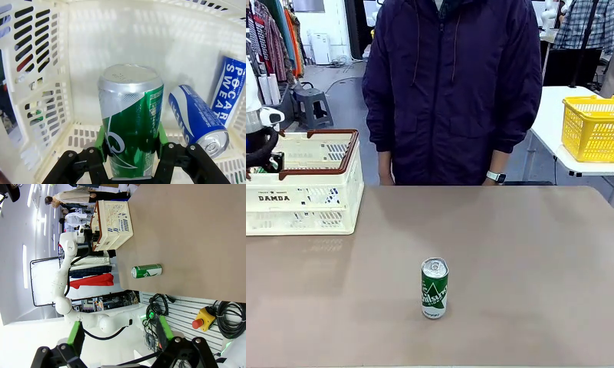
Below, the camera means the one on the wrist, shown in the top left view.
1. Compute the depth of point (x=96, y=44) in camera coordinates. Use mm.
218 millimeters
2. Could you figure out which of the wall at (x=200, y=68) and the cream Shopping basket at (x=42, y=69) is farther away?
the wall
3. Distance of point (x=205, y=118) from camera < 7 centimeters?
no
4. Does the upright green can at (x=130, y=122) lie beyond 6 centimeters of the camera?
yes
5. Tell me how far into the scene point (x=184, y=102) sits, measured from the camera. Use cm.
18.8 centimeters
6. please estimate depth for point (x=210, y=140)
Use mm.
124 millimeters
